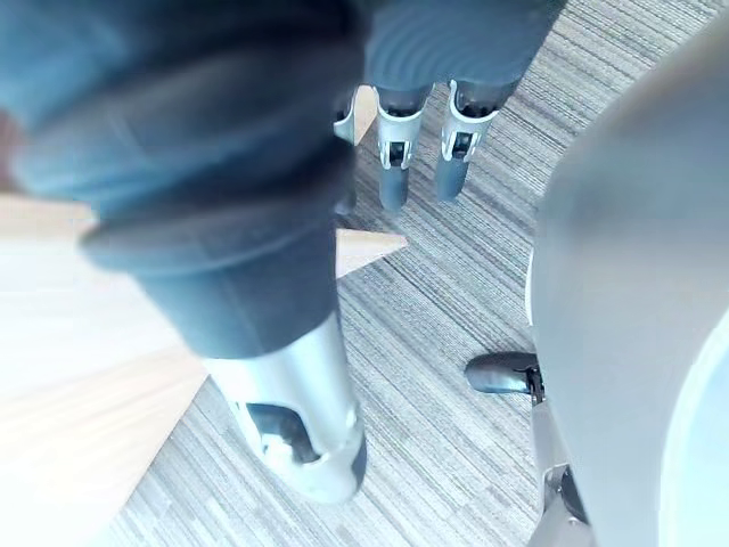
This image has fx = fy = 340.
Q: As seen in the photo, which lies farther from the camera: the spot at pixel (619, 457) or the spot at pixel (155, 263)?
A: the spot at pixel (619, 457)
Q: As seen in the photo, which lies farther from the camera: the spot at pixel (676, 452) or the spot at pixel (373, 480)?
A: the spot at pixel (373, 480)
Q: I wonder if the spot at pixel (709, 372) is further away from the camera than the spot at pixel (42, 136). True or false?
A: true
Q: For this image, determine the depth of the spot at pixel (189, 317).
A: 5.0 cm
